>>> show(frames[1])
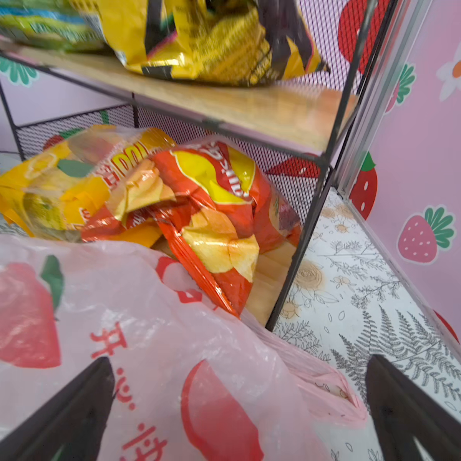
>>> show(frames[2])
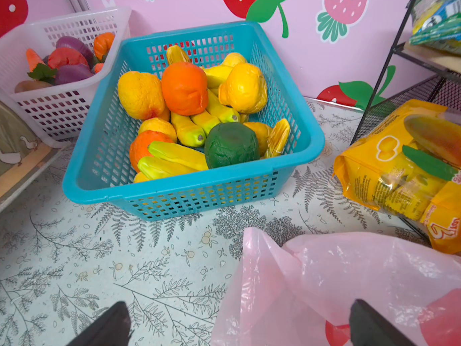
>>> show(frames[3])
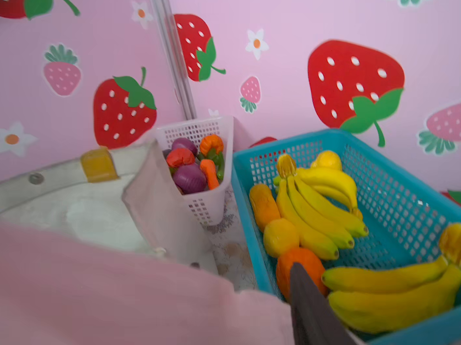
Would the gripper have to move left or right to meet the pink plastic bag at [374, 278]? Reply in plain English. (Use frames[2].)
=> The pink plastic bag at [374, 278]? right.
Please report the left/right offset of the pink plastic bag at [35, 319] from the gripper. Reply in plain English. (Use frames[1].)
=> 0.104 m to the left or so.
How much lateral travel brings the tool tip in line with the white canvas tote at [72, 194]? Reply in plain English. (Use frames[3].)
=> For the white canvas tote at [72, 194]: 0.210 m to the left.
